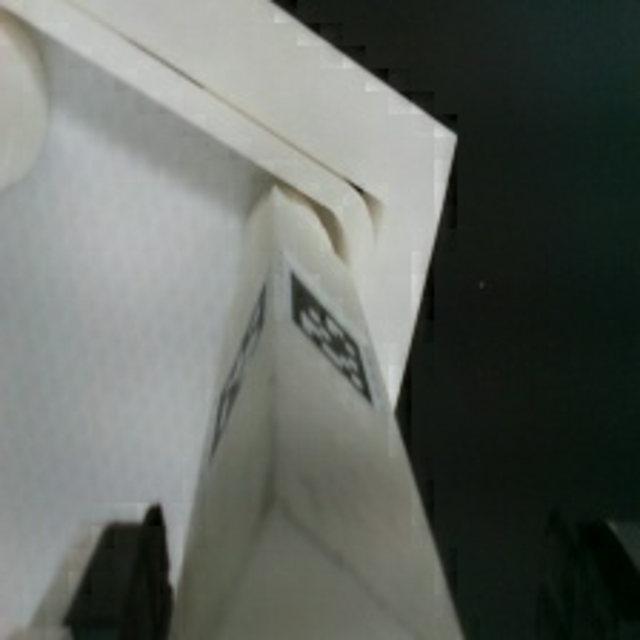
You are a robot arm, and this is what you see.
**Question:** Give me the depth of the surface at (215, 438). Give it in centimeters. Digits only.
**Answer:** 8.9

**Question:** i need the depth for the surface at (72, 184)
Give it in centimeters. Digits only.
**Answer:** 15.7

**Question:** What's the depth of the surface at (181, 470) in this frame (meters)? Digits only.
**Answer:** 0.181

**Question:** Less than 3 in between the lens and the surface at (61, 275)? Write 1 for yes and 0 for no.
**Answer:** 0

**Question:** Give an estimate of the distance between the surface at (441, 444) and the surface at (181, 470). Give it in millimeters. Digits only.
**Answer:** 113

